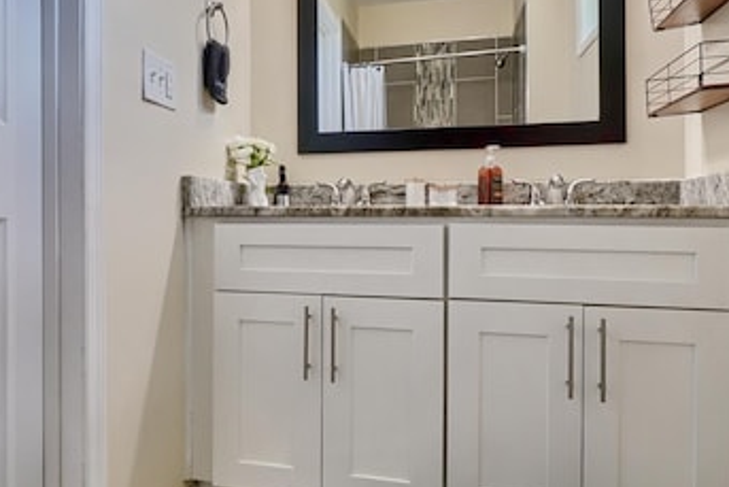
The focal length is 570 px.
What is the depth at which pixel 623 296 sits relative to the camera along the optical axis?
138 cm

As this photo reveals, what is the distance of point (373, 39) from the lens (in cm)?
199

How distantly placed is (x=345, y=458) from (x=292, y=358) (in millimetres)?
282

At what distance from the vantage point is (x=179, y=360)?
1502 mm

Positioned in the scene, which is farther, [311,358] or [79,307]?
[311,358]

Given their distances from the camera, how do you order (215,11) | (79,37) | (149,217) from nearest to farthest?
(79,37), (149,217), (215,11)

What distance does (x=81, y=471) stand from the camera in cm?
109

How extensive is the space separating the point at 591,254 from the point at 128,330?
1.08 metres

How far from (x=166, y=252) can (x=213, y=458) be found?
57 cm

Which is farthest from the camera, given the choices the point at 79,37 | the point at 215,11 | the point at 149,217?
the point at 215,11

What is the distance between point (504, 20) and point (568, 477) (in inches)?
54.5

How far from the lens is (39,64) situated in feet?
3.52

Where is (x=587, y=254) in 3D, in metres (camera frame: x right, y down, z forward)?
(0.50, 0.02, 1.39)

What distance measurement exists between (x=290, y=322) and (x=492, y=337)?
501mm

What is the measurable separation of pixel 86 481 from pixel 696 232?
1399mm

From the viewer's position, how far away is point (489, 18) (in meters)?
1.94

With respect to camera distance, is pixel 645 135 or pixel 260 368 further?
pixel 645 135

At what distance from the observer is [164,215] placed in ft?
4.65

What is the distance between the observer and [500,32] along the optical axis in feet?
6.36

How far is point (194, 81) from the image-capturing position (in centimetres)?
157

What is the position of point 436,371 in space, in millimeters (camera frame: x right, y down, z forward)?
(164, 310, 1424)

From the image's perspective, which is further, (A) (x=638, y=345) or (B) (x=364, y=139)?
(B) (x=364, y=139)

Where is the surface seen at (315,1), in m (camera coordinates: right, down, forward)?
(-0.19, -0.86, 2.00)
